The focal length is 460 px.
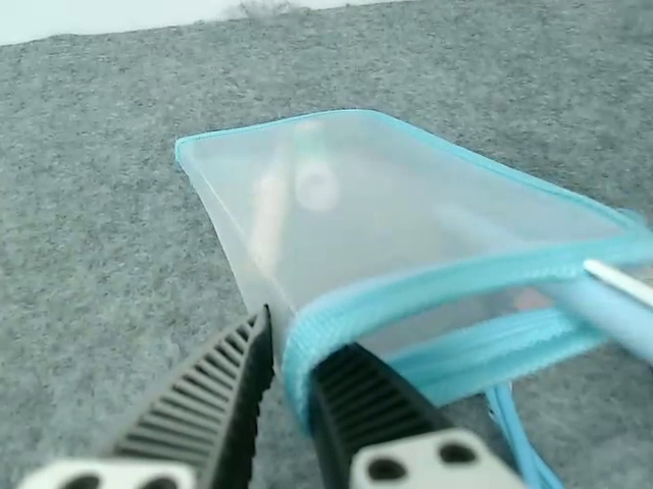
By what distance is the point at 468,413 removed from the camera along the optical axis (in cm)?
17.7

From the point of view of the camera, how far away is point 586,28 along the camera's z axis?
312 millimetres

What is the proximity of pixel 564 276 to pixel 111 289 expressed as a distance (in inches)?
7.59

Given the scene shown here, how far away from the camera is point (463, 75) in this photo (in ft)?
0.965

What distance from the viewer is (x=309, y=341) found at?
0.107 m

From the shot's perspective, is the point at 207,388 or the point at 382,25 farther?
the point at 382,25

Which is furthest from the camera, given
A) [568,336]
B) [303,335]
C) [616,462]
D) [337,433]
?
[616,462]

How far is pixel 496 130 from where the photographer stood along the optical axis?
0.268 m

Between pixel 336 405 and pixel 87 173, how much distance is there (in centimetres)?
22.8

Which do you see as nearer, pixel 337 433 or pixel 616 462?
pixel 337 433

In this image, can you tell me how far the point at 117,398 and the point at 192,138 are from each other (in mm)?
147

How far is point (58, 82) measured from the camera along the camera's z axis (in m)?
0.303

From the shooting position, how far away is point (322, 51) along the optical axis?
1.035 ft

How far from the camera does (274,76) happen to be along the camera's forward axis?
11.95 inches

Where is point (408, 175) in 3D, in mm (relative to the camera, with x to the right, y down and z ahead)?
(41, -36, 230)

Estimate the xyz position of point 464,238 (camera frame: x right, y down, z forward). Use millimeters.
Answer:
(57, -4, 189)

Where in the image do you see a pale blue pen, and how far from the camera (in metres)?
(611, 295), 0.123 metres

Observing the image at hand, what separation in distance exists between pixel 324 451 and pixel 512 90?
0.265m
